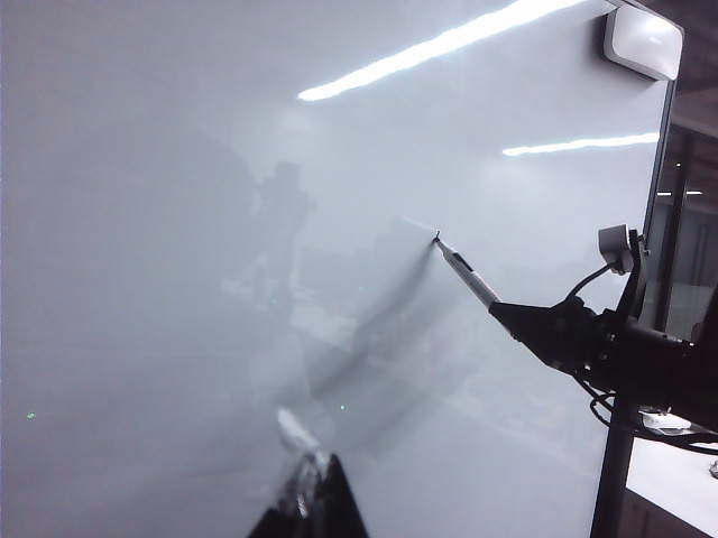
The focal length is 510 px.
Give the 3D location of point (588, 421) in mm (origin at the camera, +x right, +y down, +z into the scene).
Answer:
(291, 201, 678)

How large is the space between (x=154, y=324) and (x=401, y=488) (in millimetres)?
310

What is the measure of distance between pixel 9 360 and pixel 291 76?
12.22 inches

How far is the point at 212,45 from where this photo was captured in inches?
15.92

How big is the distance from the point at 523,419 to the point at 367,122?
399mm

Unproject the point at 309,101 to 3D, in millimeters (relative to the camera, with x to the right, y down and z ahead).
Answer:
(-52, -148, 448)

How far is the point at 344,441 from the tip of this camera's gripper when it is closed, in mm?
438

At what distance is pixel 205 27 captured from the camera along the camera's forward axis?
400mm

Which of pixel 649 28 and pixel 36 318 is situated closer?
pixel 36 318

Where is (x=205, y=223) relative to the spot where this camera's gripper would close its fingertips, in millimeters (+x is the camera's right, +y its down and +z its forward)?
(-126, -77, 329)

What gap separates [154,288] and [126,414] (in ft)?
0.347

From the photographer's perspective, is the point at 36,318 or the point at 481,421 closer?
the point at 36,318

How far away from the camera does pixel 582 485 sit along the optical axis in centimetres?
68.6

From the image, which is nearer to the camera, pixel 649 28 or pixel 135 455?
pixel 135 455

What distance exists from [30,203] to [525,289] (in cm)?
49.1

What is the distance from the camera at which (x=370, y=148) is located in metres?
0.482

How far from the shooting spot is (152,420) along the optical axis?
1.402 ft

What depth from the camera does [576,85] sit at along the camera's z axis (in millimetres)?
596

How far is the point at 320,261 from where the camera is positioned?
1.557ft

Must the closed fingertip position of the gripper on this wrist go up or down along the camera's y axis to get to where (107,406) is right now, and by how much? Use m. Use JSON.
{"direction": "down", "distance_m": 0.071}

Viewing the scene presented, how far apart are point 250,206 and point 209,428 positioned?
0.650 ft

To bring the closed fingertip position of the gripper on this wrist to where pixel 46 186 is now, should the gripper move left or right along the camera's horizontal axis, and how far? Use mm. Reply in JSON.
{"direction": "left", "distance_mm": 223}

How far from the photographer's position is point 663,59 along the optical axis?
59.2 cm

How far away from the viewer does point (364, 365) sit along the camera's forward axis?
0.510 m

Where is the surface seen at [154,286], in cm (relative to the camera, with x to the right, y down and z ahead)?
(-17.3, 1.3, 41.3)
